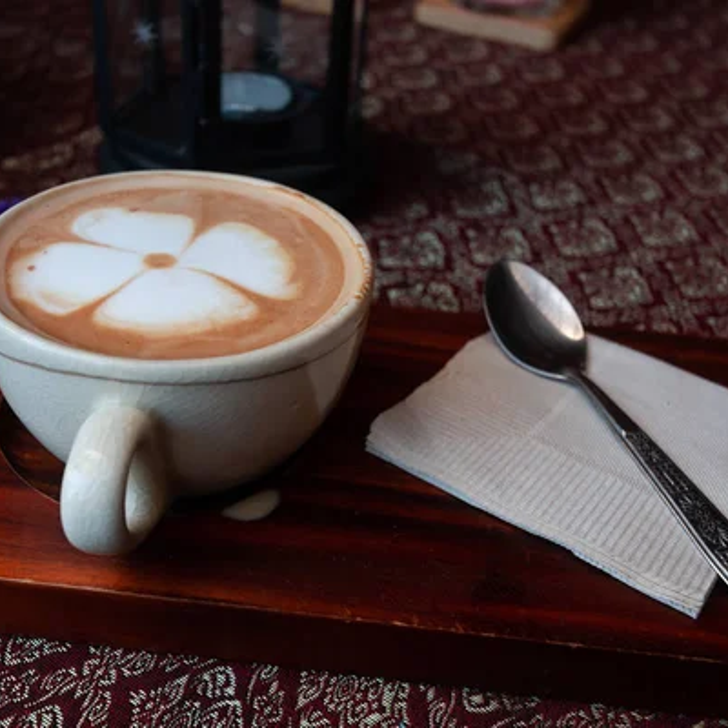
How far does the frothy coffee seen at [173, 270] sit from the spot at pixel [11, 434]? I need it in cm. Roughly 7.5 centimetres.
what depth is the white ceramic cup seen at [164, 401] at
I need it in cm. It's roughly 39.0 centimetres from the lens.
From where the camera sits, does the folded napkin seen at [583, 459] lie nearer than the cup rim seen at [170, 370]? No
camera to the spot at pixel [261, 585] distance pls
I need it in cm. That's 41.2 centimetres.
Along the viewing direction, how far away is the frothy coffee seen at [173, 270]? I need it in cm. 43.7 centimetres from the camera.
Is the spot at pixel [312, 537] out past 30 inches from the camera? No
